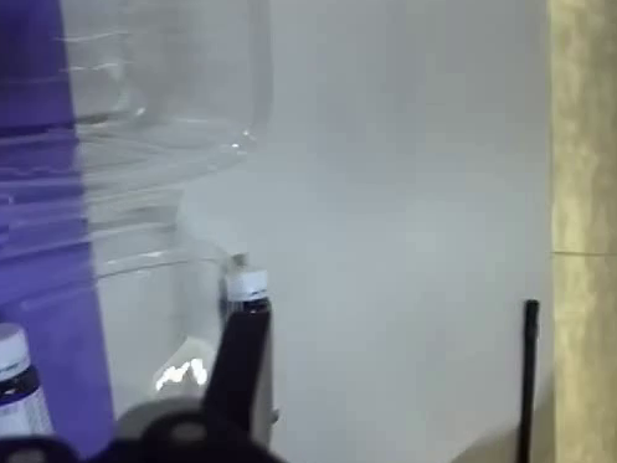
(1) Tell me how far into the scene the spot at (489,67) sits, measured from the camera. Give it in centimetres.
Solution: 78.1cm
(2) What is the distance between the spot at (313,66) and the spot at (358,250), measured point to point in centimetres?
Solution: 12.5cm
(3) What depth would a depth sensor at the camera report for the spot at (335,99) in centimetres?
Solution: 55.5cm
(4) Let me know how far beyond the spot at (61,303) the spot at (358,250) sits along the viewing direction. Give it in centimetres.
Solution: 21.4cm
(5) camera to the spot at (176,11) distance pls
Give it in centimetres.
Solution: 42.6cm
